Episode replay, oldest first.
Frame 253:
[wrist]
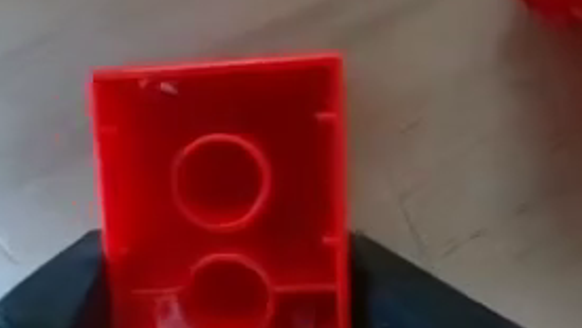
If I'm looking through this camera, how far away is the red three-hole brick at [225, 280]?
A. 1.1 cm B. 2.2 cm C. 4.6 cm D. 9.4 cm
D
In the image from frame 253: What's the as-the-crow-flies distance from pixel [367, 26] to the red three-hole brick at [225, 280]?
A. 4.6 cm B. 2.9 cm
A
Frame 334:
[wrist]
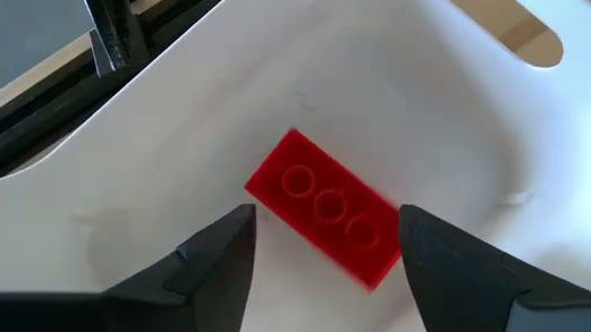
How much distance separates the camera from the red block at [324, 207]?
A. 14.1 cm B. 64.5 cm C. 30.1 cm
A
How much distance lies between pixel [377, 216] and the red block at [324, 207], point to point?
2.0 cm
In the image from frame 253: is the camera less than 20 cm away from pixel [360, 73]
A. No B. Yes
B
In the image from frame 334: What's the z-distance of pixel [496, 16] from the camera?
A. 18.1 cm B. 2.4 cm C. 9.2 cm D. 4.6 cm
A
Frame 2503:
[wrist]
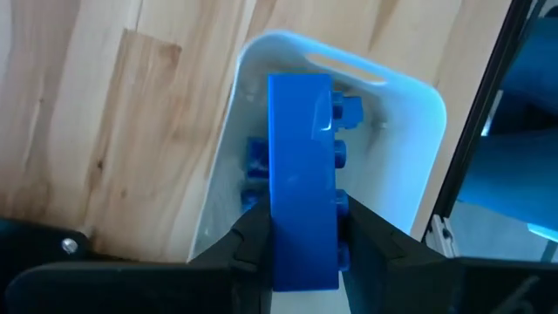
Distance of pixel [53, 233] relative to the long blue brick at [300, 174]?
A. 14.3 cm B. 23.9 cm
B
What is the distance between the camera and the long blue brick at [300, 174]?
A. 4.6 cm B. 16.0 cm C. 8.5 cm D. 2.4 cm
C
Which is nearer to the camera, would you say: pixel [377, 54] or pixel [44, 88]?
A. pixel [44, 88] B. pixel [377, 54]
A
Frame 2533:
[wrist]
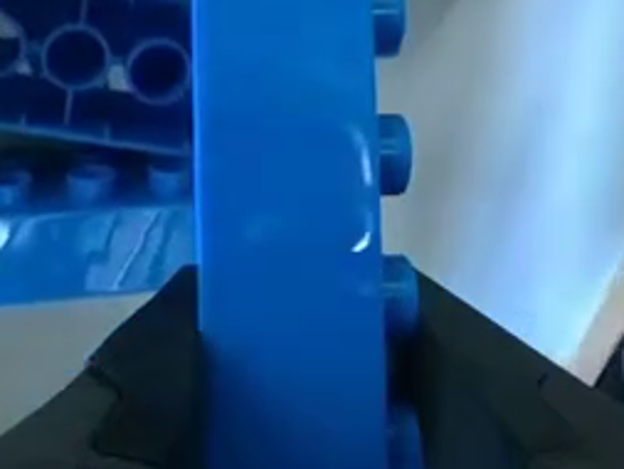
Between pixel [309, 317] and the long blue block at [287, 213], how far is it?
1.1 cm
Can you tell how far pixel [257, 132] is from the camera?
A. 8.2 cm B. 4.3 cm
A
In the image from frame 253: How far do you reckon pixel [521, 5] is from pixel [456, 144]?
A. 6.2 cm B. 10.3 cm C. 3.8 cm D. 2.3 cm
D
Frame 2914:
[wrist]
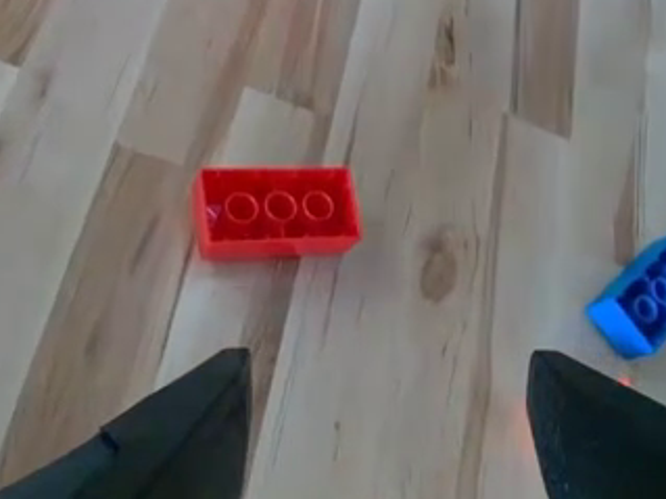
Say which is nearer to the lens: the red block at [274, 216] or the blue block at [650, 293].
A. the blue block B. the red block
B
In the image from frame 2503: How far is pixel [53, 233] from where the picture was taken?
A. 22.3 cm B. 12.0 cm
A
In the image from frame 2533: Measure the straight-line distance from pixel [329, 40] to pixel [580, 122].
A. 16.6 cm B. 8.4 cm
B
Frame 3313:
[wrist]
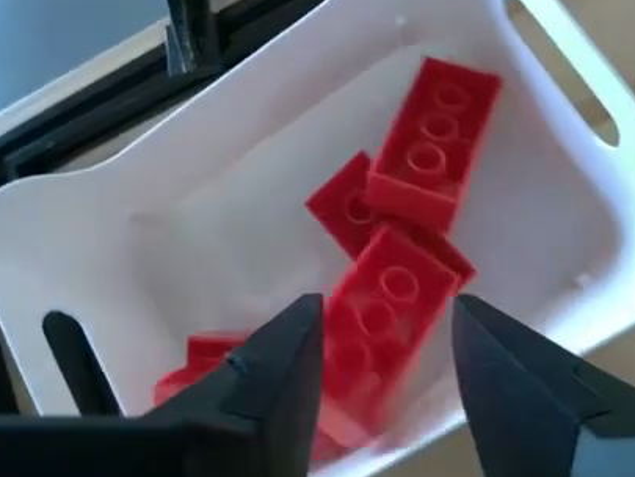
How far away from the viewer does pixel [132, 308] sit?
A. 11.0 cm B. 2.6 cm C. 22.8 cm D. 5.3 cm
C
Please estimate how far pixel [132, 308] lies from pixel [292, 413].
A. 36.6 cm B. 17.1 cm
B
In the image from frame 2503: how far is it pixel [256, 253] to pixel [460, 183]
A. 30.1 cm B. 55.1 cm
A
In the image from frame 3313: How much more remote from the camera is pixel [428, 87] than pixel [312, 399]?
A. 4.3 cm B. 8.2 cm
B
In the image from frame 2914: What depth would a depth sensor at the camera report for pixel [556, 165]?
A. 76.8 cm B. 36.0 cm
B
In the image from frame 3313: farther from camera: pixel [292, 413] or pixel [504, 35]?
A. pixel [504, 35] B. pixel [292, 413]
A
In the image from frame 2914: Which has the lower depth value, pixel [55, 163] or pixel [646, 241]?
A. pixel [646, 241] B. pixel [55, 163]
B
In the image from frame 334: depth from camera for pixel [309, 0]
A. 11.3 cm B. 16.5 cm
B
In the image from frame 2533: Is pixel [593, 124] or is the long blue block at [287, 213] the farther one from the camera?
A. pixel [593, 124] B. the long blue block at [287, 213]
A
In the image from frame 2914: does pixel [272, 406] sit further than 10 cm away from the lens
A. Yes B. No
A
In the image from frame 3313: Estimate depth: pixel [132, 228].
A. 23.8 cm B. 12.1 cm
A
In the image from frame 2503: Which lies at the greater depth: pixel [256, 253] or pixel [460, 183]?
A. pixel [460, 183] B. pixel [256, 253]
A
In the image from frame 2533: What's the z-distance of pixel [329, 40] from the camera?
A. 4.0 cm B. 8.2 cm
B
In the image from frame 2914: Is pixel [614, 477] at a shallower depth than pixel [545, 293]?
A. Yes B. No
A
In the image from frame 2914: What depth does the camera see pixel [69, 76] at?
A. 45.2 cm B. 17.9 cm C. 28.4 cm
C
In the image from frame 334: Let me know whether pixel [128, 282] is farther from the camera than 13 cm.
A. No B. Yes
A
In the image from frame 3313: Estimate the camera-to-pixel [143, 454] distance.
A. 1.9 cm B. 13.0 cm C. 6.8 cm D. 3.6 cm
D
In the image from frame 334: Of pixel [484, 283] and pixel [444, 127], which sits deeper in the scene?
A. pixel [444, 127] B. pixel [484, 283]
A
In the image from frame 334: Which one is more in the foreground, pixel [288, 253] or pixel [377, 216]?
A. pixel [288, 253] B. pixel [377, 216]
B
